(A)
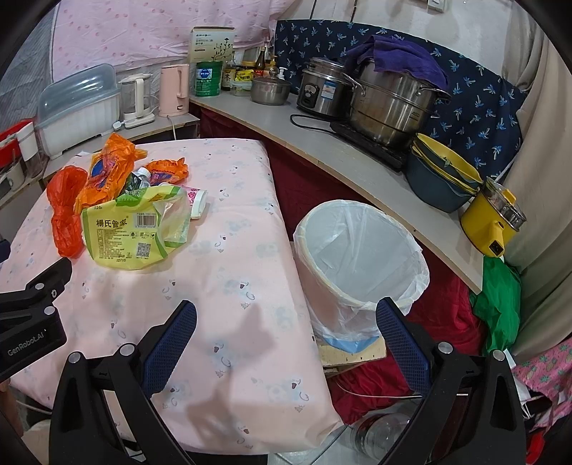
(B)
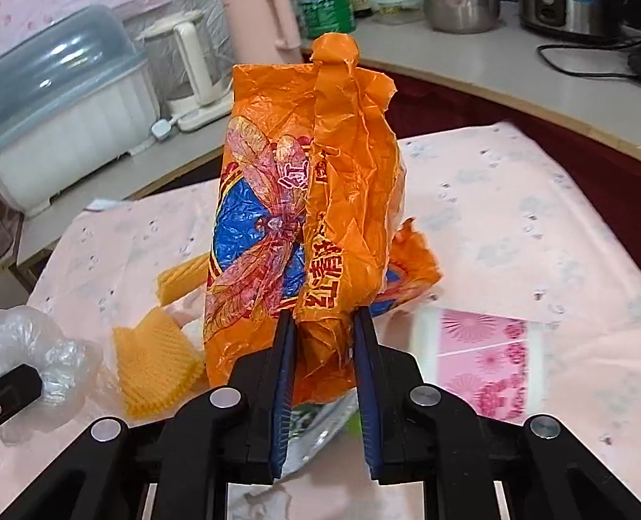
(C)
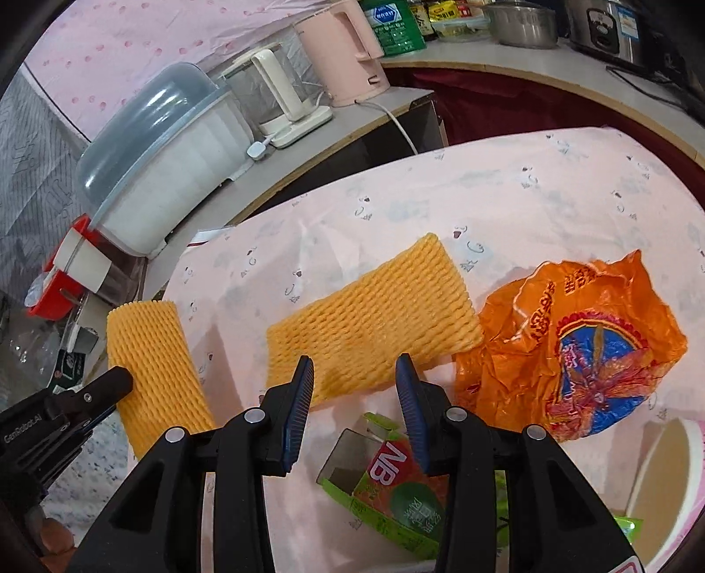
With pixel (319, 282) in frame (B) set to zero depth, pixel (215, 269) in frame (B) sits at 1 inch.
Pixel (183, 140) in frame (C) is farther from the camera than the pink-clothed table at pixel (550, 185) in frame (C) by 8 inches.
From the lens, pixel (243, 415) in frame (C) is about 3 inches away.
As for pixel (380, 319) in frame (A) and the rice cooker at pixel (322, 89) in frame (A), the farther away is the rice cooker at pixel (322, 89) in frame (A).
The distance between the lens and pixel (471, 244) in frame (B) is 13 inches.
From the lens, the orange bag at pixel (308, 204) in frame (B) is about 5 inches away.
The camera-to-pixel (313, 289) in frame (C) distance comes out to 8 inches.
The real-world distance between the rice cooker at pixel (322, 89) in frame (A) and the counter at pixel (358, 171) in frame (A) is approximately 18 inches.
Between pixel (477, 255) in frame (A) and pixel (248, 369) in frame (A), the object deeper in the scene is pixel (477, 255) in frame (A).
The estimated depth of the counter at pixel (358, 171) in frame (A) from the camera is 21 inches.
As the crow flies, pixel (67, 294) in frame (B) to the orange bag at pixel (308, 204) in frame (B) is 16 inches.
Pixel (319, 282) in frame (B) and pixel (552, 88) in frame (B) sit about 20 inches from each other.
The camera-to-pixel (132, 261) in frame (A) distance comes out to 10 inches.
